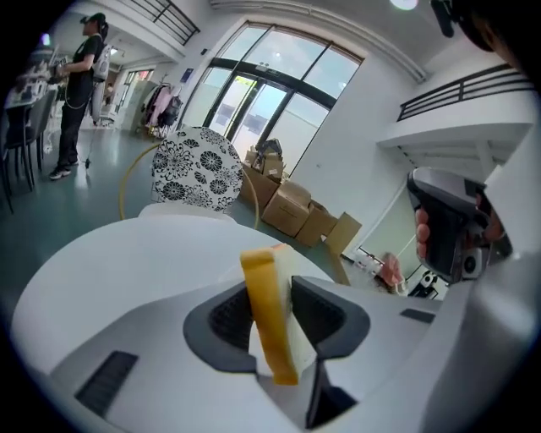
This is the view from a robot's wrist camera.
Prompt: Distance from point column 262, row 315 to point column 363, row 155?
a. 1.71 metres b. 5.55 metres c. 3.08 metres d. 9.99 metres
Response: c

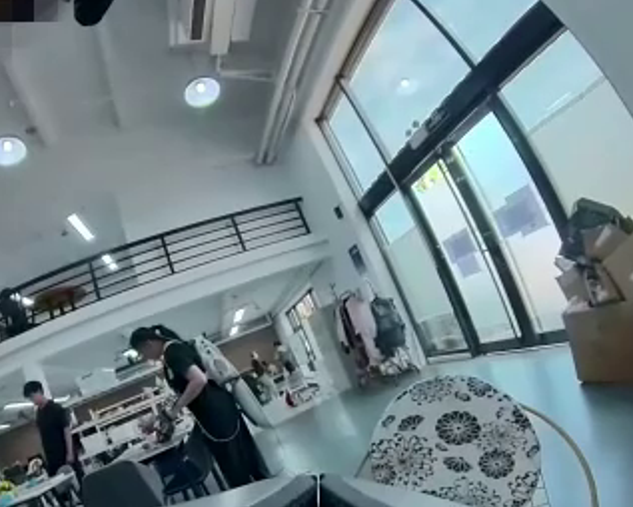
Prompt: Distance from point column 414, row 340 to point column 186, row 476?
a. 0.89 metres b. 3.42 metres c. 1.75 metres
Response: b

